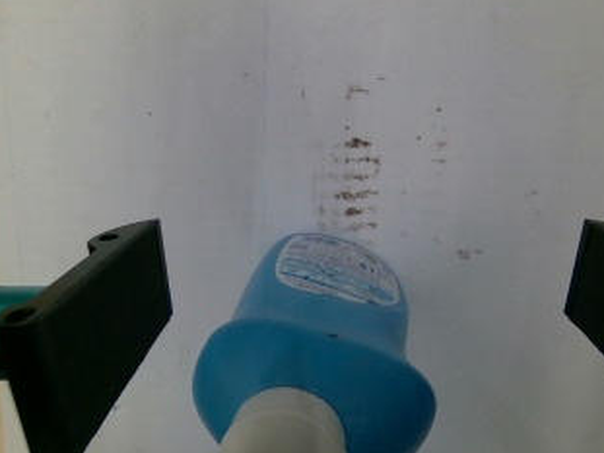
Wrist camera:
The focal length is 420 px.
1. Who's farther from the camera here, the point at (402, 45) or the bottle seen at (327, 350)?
Of the point at (402, 45) and the bottle seen at (327, 350), the one with the larger depth is the point at (402, 45).
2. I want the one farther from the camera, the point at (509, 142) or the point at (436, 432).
Comparing the point at (509, 142) with the point at (436, 432), the object at greater depth is the point at (436, 432).
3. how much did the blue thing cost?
i can't tell its price from the photo.
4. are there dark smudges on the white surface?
yes, there are brownish marks on it.
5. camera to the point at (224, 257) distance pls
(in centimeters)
Relative to the camera, the point at (224, 257) sits at a depth of 29.5 cm.
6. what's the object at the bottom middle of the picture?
it's a blue plastic bottle with a whitish cap.
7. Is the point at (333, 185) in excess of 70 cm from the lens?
No.
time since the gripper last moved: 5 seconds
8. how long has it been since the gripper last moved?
5 seconds
